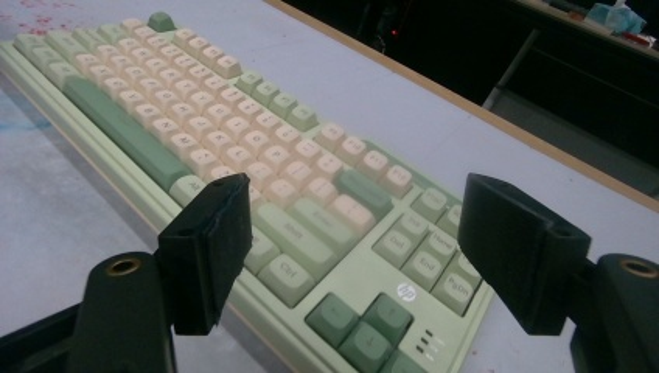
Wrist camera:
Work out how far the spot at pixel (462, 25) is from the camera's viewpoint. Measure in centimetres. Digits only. 156.0
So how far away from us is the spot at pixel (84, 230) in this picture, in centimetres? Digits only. 17.9
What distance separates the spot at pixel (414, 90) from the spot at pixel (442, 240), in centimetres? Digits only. 28.9
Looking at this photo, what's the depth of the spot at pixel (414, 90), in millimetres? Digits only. 433
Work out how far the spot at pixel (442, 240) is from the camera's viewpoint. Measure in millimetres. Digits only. 193
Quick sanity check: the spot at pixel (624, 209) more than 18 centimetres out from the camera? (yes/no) Yes
